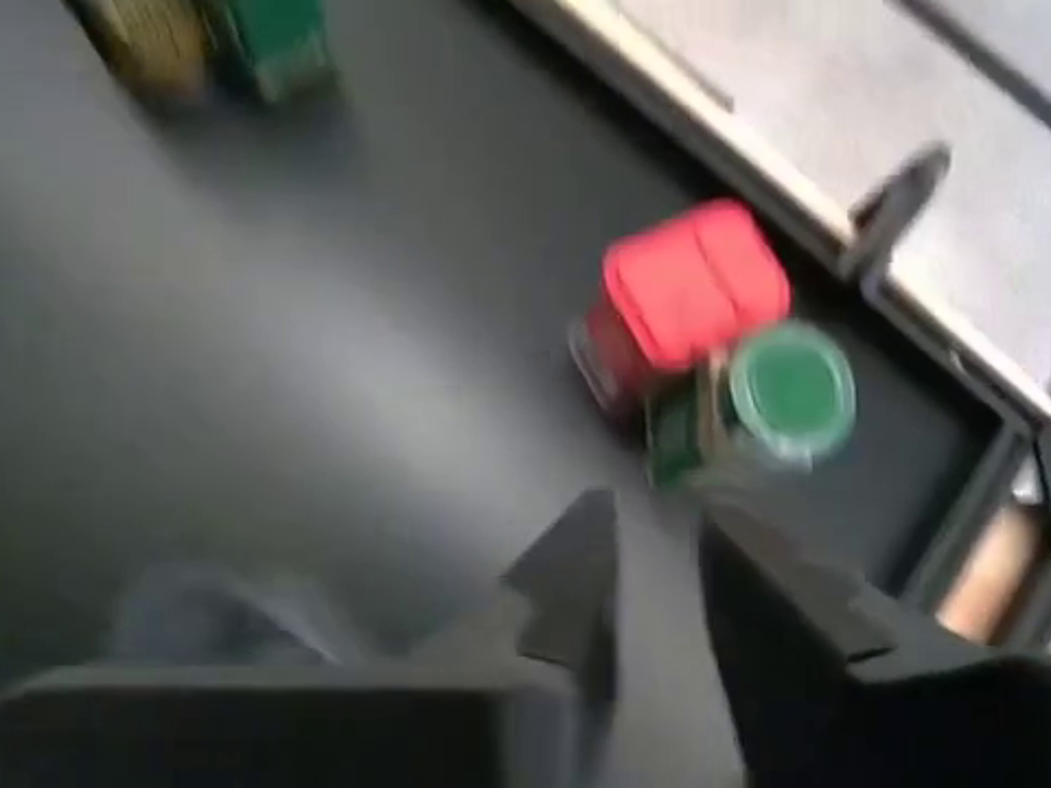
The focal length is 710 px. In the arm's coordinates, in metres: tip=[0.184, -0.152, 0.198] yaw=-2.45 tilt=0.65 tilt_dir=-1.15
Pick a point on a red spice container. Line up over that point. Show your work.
Red spice container: pixel (695, 274)
Where the gripper would land: (520, 567)
Gap right in the image ≈ 0.054 m
Gap up in the image ≈ 0.106 m
Image right, in the arm's axes = (cos(yaw), sin(yaw)) = (cos(-2.45), sin(-2.45)) = (-0.770, -0.638)
Image up, in the arm's axes = (-sin(yaw), cos(yaw)) = (0.638, -0.770)
Move = gap right × image right + gap up × image up = 0.054 × (-0.770, -0.638) + 0.106 × (0.638, -0.770) = (0.026, -0.116) m
Target = tip + move = (0.184, -0.152) + (0.026, -0.116) = (0.210, -0.268) m
Distance to move = √(0.026² + (-0.116)²) = 0.119 m
Already lined up (within 0.02 m)? 0.119 ≥ 0.02, so no
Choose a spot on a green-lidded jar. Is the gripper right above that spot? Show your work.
Green-lidded jar: pixel (756, 416)
Where the gripper would land: (520, 567)
Gap right in the image ≈ 0.065 m
Gap up in the image ≈ 0.046 m
Image right, in the arm's axes = (cos(yaw), sin(yaw)) = (cos(-2.45), sin(-2.45)) = (-0.770, -0.638)
Image up, in the arm's axes = (-sin(yaw), cos(yaw)) = (0.638, -0.770)
Move = gap right × image right + gap up × image up = 0.065 × (-0.770, -0.638) + 0.046 × (0.638, -0.770) = (-0.021, -0.077) m
Target = tip + move = (0.184, -0.152) + (-0.021, -0.077) = (0.163, -0.229) m
Distance to move = √((-0.021)² + (-0.077)²) = 0.080 m
Lined up (within 0.02 m)? 0.080 ≥ 0.02, so no
